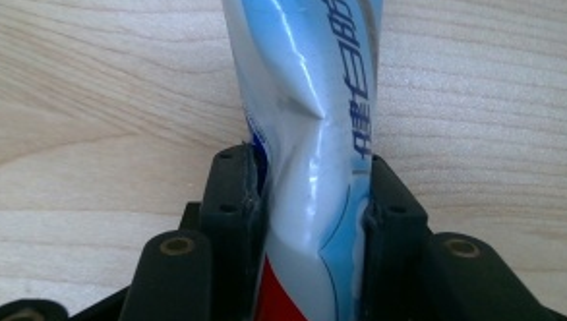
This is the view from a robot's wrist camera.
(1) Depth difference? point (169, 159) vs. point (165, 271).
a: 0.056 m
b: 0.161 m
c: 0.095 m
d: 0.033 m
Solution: a: 0.056 m
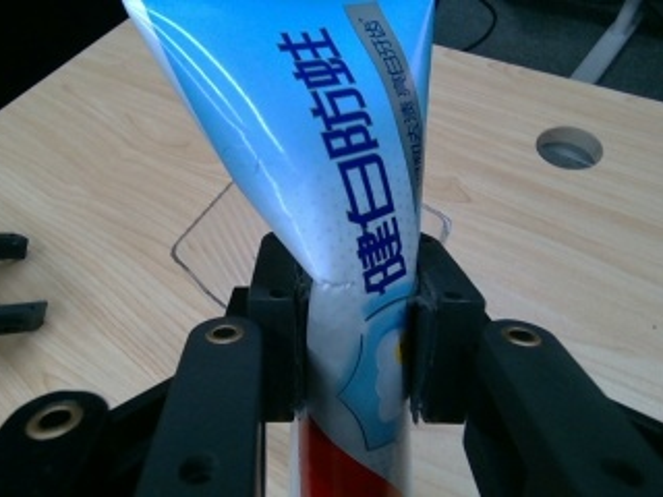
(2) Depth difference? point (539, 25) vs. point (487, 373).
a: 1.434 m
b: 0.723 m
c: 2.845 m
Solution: a: 1.434 m
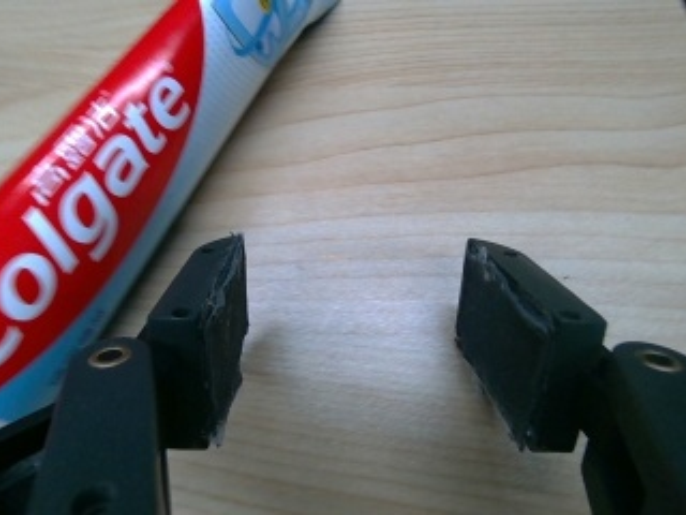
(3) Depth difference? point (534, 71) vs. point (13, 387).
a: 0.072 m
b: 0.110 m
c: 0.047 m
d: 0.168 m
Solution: a: 0.072 m
